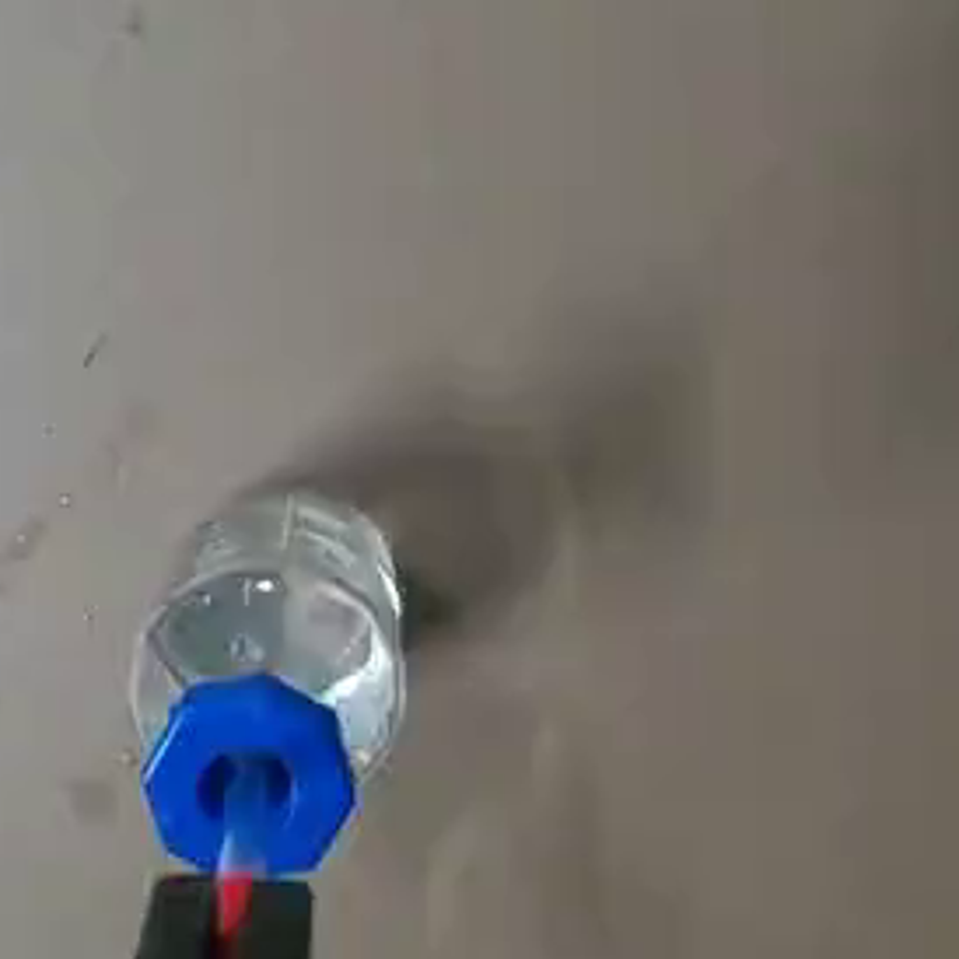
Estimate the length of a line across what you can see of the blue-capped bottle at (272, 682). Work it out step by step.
Real size ≈ 5.2 cm
Endpoints: (131, 682), (400, 682)
Apparent size = 400 − 131 = 269 px
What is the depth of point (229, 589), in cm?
26.8
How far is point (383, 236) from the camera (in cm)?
31.1
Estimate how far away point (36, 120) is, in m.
0.307
